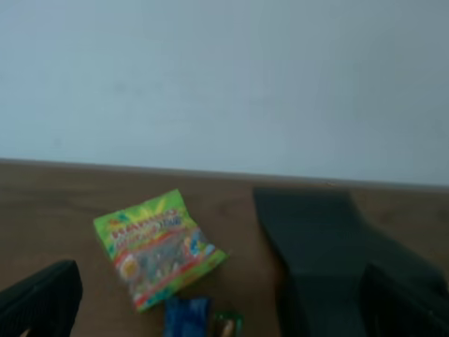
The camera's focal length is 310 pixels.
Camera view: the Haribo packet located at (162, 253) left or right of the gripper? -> left
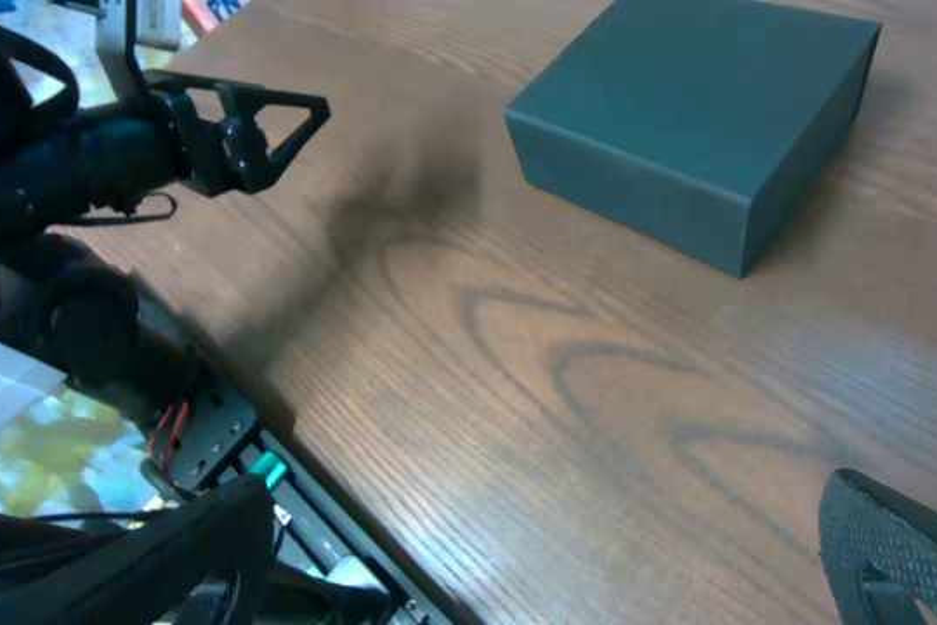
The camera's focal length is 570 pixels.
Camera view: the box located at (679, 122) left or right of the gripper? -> right
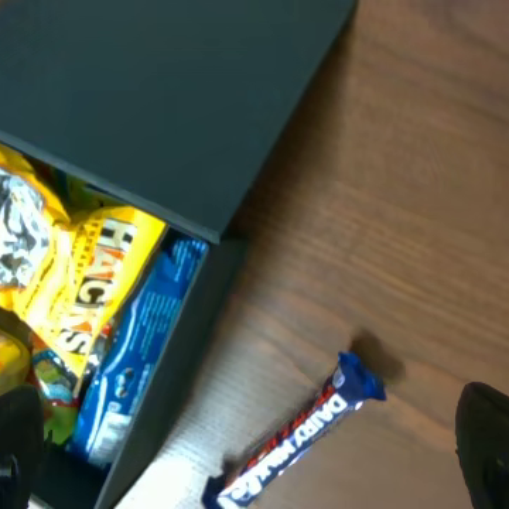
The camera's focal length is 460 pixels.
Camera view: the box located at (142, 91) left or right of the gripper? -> left
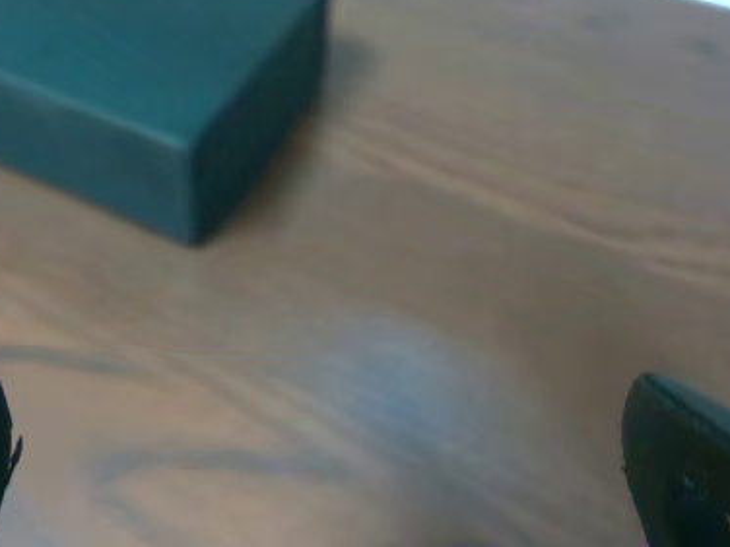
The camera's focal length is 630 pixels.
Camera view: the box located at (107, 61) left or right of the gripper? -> left
